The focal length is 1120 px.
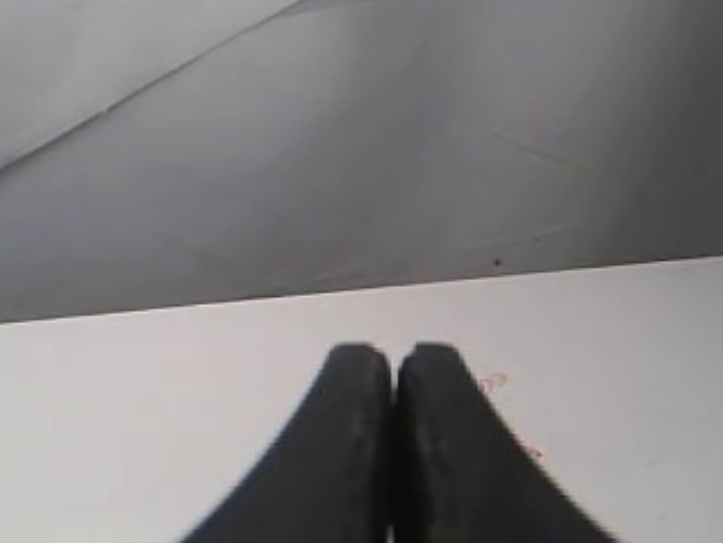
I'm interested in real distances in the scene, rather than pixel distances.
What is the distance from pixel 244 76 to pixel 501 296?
0.244m

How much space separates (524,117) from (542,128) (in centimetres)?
1.6

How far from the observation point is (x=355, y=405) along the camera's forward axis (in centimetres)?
10.2

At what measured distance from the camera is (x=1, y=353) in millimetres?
668

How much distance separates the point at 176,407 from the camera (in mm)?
591

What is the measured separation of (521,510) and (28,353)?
2.027 feet

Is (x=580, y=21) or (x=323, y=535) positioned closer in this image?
(x=323, y=535)

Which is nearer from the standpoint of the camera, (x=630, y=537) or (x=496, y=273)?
(x=630, y=537)

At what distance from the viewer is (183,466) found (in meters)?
0.544

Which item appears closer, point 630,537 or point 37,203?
point 630,537

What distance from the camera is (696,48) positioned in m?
0.773

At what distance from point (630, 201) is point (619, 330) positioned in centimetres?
22.9

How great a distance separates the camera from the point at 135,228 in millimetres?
822

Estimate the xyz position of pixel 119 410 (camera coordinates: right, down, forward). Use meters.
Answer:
(-0.126, 0.071, 0.596)

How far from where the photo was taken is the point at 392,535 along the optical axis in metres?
0.107

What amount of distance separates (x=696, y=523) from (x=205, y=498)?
21.2cm

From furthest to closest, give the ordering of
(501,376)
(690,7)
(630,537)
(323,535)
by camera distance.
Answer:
(690,7) → (501,376) → (630,537) → (323,535)

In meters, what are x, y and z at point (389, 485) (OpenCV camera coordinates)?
(0.003, 0.019, 0.103)

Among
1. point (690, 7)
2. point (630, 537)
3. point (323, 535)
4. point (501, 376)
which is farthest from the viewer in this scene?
point (690, 7)

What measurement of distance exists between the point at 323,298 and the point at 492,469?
60.5 cm

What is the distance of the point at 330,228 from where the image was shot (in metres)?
0.829

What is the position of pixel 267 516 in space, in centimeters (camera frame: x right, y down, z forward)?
(-0.7, 1.8, 8.3)

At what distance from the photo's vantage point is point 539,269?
0.854 meters
